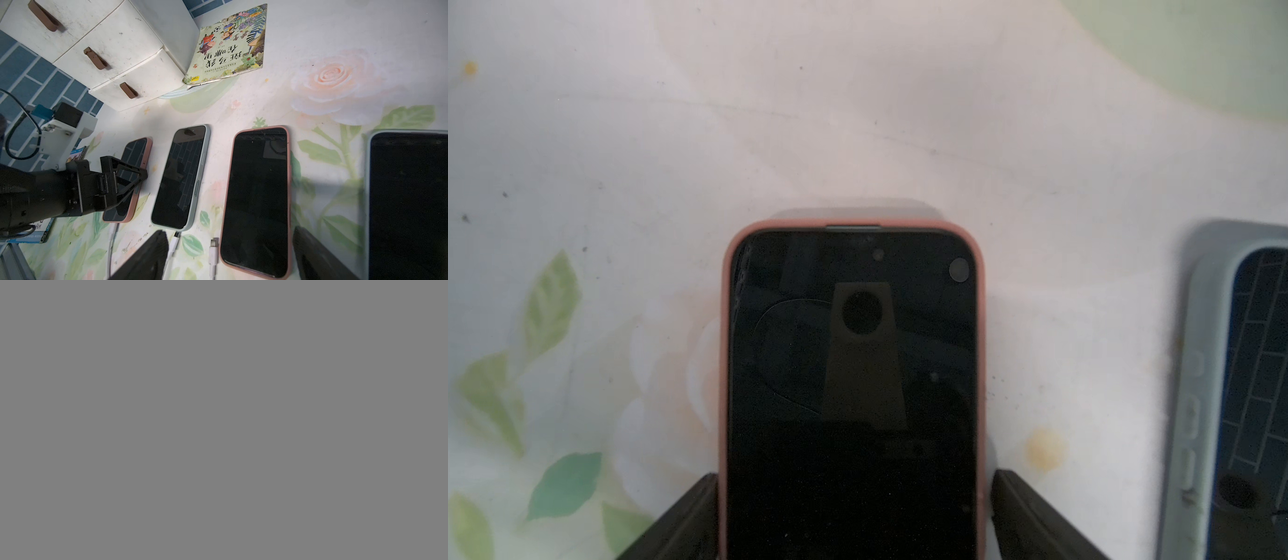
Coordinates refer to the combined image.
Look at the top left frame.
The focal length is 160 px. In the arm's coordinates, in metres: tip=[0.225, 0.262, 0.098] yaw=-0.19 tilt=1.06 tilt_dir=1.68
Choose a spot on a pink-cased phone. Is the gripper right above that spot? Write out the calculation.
Pink-cased phone: at (258, 198)
Spot straight below the gripper: (263, 238)
Offset right in the image: about -0.002 m
Offset up in the image: about 0.036 m
Image right, in the arm's axes = (cos(yaw), sin(yaw)) = (cos(-0.19), sin(-0.19)) = (0.982, -0.189)
Image up, in the arm's axes = (-sin(yaw), cos(yaw)) = (0.189, 0.982)
Move = offset right * image right + offset up * image up = -0.002 * (0.982, -0.189) + 0.036 * (0.189, 0.982) = (0.005, 0.036) m
Target = tip + move = (0.225, 0.262) + (0.005, 0.036) = (0.230, 0.298) m
Length of the move = sqrt(0.005^2 + 0.036^2) = 0.036 m
Lined up (within 0.02 m)? 0.036 >= 0.02, so no
